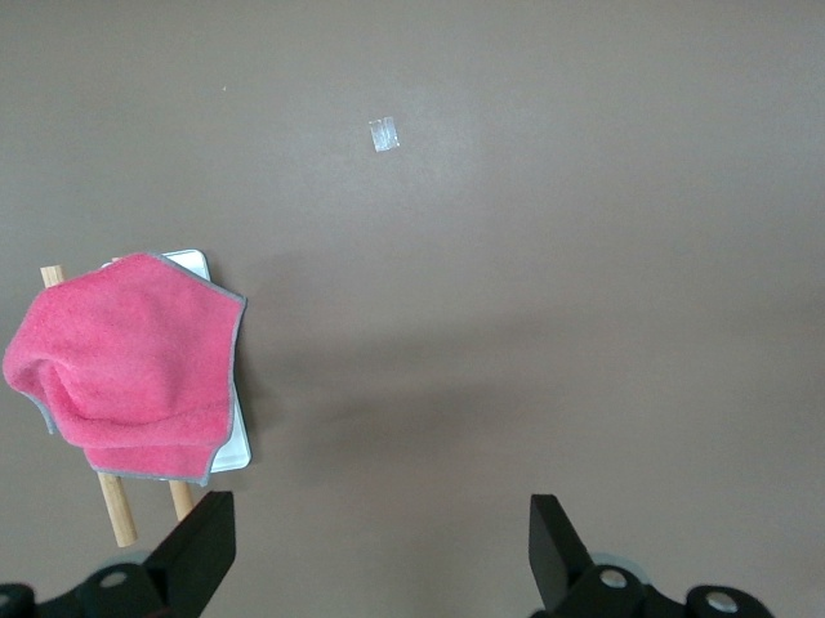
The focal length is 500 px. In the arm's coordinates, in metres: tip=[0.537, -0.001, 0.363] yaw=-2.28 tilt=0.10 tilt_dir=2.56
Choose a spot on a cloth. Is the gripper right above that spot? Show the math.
Cloth: at (121, 350)
Going straight down, the gripper lands at: (402, 309)
Gap right in the image ≈ -0.223 m
Gap up in the image ≈ -0.007 m
Image right, in the arm's axes = (cos(yaw), sin(yaw)) = (cos(-2.28), sin(-2.28)) = (-0.651, -0.759)
Image up, in the arm's axes = (-sin(yaw), cos(yaw)) = (0.759, -0.651)
Move = gap right * image right + gap up * image up = -0.223 * (-0.651, -0.759) + (-0.007) * (0.759, -0.651) = (0.140, 0.174) m
Goal = tip + move = (0.537, -0.001) + (0.140, 0.174) = (0.677, 0.173) m
Distance to move = sqrt(0.140^2 + 0.174^2) = 0.223 m
Lined up (within 0.02 m)? 0.223 >= 0.02, so no
